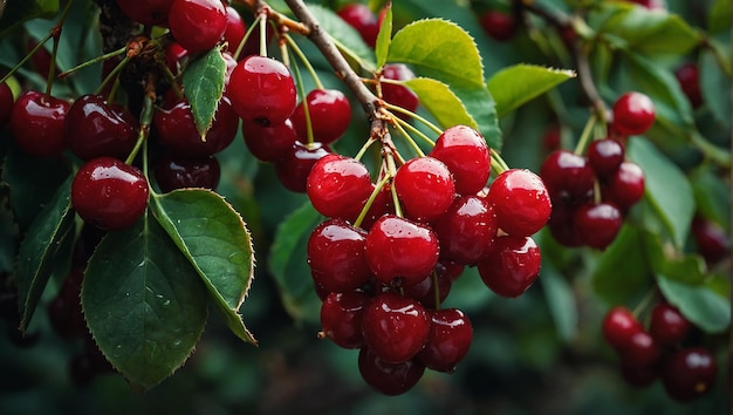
**Question:** what depth is the cluster of cherries at [417, 252] at
Use cm.
**Answer:** around 32.5 centimetres

**Question:** From the camera, how far is the green leaf at [144, 303] in cm?
**Answer:** around 35.0 centimetres

**Question:** Let me know whether the cherry at [187, 133] is farther from the camera than 17 centimetres.
**Answer:** yep

**Question:** What distance separates the red cherry at [109, 194] from the camera in cm?
**Answer:** around 34.2 centimetres

**Question:** From the viewpoint of this shot, is the surface at [170, 172] under 20 centimetres away?
**Answer:** nope

